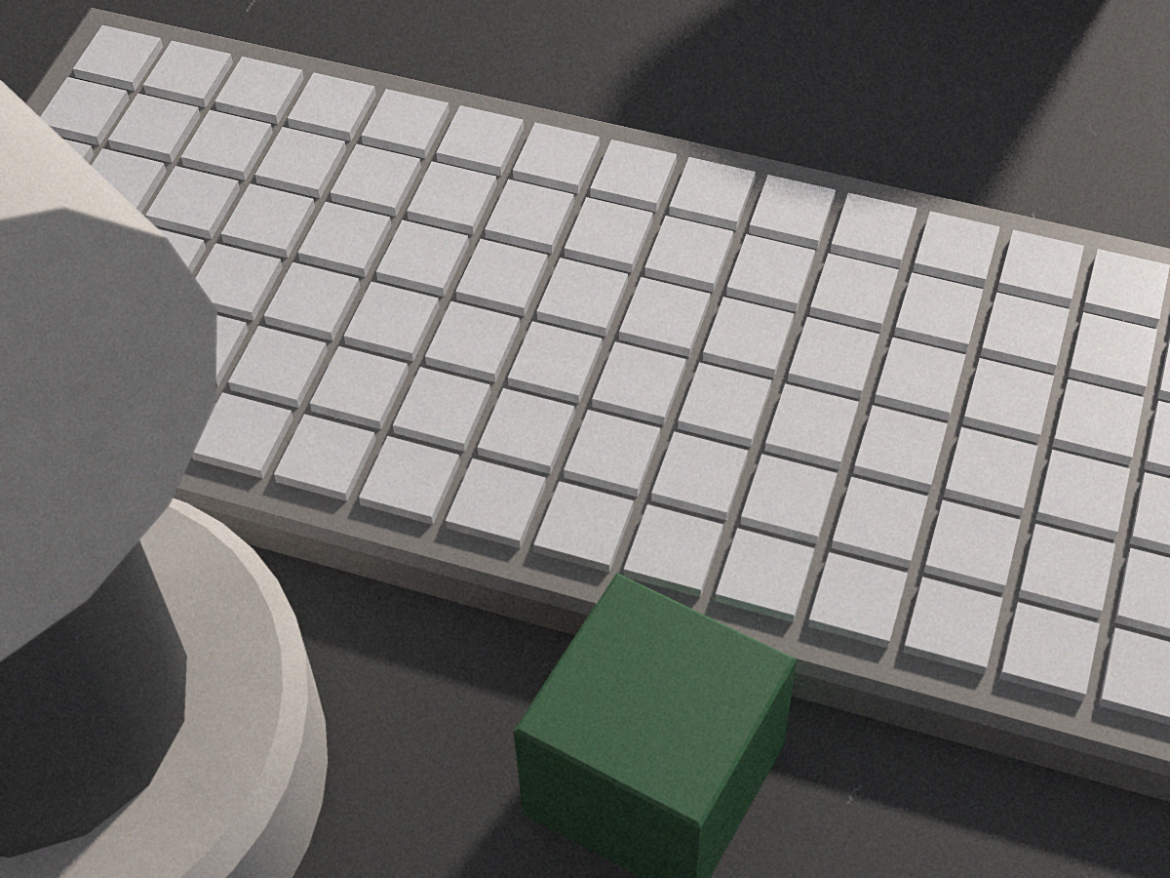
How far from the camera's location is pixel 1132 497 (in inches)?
15.13

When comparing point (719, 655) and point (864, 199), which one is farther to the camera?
point (864, 199)

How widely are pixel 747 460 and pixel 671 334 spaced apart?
0.035m

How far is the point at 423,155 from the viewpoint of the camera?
0.442 metres

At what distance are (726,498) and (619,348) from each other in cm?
4.4

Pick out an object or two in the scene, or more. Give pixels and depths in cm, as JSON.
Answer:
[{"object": "keyboard", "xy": [666, 385], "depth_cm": 39.9}]

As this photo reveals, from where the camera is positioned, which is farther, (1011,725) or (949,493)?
(949,493)

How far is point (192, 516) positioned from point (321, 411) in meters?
0.047

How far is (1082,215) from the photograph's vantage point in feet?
1.465

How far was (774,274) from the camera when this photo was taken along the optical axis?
0.416 m

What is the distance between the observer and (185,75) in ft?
1.494

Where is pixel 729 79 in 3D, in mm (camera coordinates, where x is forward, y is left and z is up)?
(475, -37, 91)

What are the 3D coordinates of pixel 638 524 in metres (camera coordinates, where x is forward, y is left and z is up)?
(0.383, -0.011, -0.017)

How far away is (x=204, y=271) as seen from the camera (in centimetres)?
42.0

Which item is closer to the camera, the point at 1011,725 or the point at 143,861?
the point at 143,861

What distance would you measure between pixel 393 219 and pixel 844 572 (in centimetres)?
13.6

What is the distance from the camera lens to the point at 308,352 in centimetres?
40.6

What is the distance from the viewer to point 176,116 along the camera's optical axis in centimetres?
44.7
